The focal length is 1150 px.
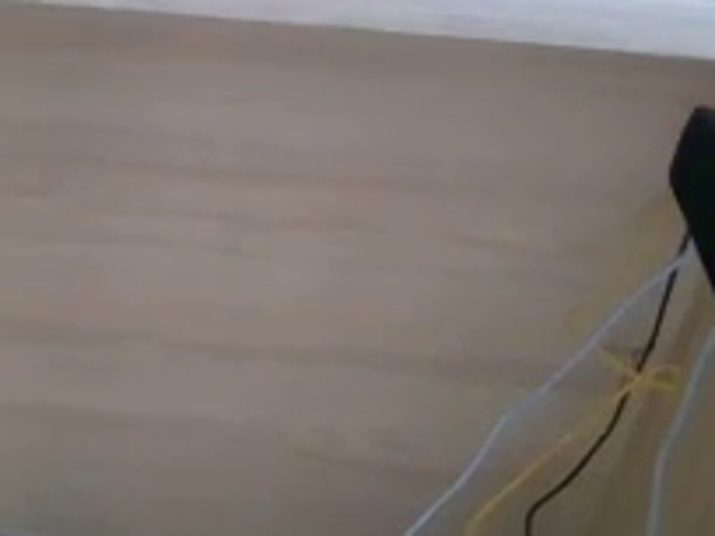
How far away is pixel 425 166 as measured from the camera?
0.971 m

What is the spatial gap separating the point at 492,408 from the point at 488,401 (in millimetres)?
12

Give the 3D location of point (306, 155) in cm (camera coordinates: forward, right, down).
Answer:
(95.4, -4.1, -9.0)

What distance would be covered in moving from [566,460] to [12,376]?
1.820 ft

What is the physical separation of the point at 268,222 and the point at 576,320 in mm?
299

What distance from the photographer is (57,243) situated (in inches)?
39.05

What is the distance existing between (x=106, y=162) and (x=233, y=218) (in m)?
0.121

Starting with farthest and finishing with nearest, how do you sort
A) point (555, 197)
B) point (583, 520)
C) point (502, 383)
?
point (583, 520) > point (502, 383) > point (555, 197)

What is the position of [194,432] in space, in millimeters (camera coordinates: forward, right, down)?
(1172, -163, 168)

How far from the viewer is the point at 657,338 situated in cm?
109.5

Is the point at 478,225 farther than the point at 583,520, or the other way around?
the point at 583,520

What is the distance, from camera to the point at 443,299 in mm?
1069

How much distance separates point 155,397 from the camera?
1.131 meters

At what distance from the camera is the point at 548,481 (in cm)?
124.4

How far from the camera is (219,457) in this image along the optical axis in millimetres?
1199

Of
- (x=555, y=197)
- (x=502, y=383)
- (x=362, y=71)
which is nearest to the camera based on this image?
(x=362, y=71)

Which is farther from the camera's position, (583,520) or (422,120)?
(583,520)

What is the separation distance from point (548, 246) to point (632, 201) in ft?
0.259

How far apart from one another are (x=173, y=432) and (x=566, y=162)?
0.473 m

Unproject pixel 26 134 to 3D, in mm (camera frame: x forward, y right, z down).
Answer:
(912, -266, -106)

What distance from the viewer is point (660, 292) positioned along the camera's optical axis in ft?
3.477

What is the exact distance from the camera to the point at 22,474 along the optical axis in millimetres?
1199
